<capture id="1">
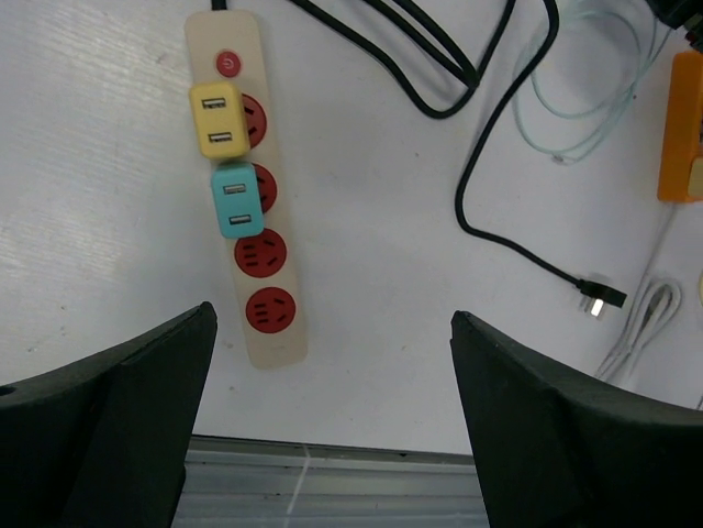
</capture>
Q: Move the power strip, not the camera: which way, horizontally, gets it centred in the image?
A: right
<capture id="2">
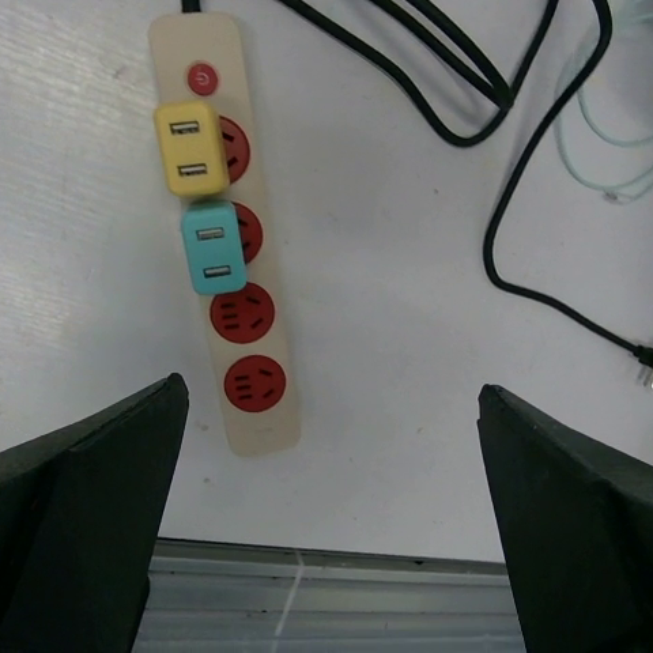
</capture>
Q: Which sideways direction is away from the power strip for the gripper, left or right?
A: right
